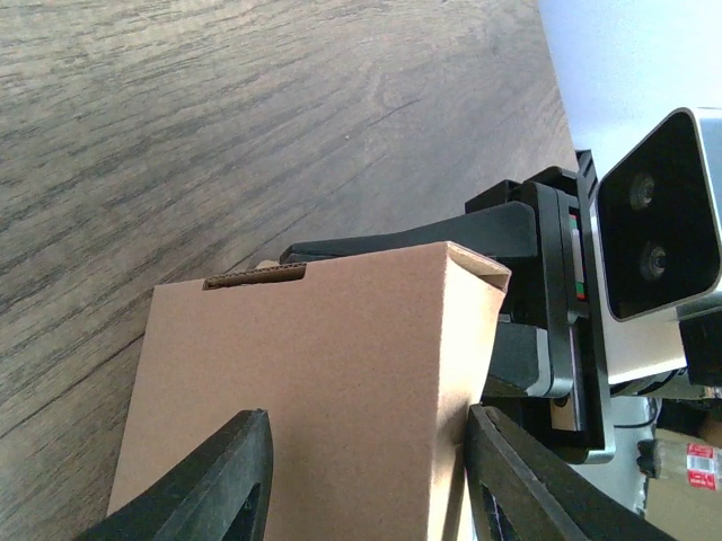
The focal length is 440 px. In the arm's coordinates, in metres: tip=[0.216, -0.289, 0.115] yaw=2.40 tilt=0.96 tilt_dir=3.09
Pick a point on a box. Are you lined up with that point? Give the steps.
Box: pixel (362, 352)
Where the gripper would land if lowered straight down: (368, 435)
Error right in the image: about -0.002 m
Error up in the image: about 0.017 m
Image right, in the arm's axes = (cos(yaw), sin(yaw)) = (cos(2.40), sin(2.40)) = (-0.737, 0.675)
Image up, in the arm's axes = (-sin(yaw), cos(yaw)) = (-0.675, -0.737)
Move = error right * image right + error up * image up = -0.002 * (-0.737, 0.675) + 0.017 * (-0.675, -0.737) = (-0.010, -0.014) m
New position = tip + move = (0.216, -0.289) + (-0.010, -0.014) = (0.206, -0.303) m
Distance to move = sqrt((-0.010)^2 + (-0.014)^2) = 0.017 m
Lined up (within 0.02 m)? 0.017 < 0.02, so yes
